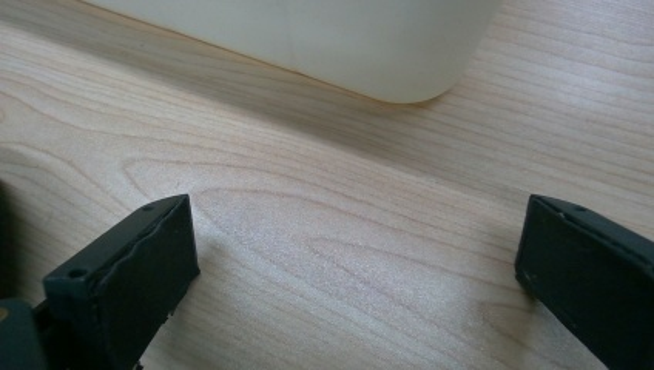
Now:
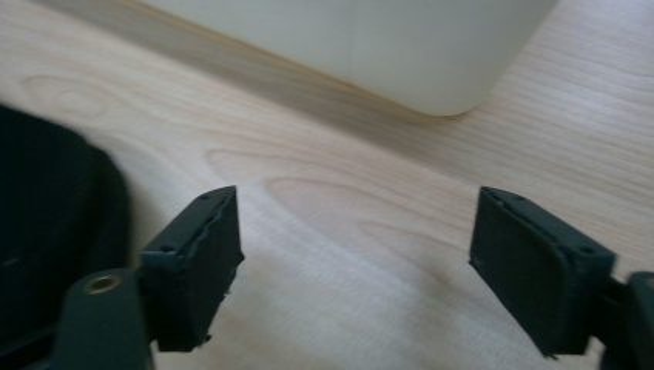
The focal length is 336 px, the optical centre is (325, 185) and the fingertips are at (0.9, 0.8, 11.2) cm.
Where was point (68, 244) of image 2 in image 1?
out of view
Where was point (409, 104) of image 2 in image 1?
[367, 91]
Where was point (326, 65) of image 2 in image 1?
[267, 51]
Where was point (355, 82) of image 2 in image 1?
[303, 70]
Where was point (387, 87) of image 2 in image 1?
[339, 72]
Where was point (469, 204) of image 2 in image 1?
[444, 208]
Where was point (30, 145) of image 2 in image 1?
out of view
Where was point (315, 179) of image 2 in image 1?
[254, 189]
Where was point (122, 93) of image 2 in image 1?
[27, 97]
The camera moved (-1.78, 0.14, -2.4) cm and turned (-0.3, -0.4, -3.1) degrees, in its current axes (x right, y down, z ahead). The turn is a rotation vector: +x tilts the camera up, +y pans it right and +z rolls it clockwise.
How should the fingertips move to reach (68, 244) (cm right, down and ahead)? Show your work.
In image 1: out of view, so can't triangulate
Depth by eye: about 10.5 cm
Right of the camera = (x - centre x) * depth / focal length = (68 - 325) * 10.5 / 336 = -8.0 cm
Down from the camera = (y - centre y) * depth / focal length = (244 - 185) * 10.5 / 336 = 1.8 cm
Offset = (right, down, depth) - fingertips = (-8.0, 1.8, 10.5) - (0.9, 0.8, 11.2) = (-8.9, 1.0, -0.7) cm
Between the fingers? no
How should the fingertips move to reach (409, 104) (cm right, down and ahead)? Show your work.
In image 1: (367, 91)
Lens distortion: small
Corrected for the turn = (367, 91) rotated by (0.3, 0.4, 3.1) degrees = (375, 91)
Shift in x = 375 - 409 = -34 px
Pixels from centre = 375 - 325 = 50 px
Depth = (focal length * move right - pixels from centre * move ahead) / shift = (336 * (-1.78) - 50 * (-2.4)) / (-34) = (-598.08 - (-120)) / (-34) = -478.08 / (-34) = 14.1 cm
Right of the camera = (x - centre x) * depth / focal length = (409 - 325) * 14.1 / 336 = 3.5 cm
Down from the camera = (y - centre y) * depth / focal length = (104 - 185) * 14.1 / 336 = -3.4 cm
Offset = (right, down, depth) - fingertips = (3.5, -3.4, 14.1) - (0.9, 0.8, 11.2) = (2.6, -4.2, 2.9) cm
Between the fingers? no
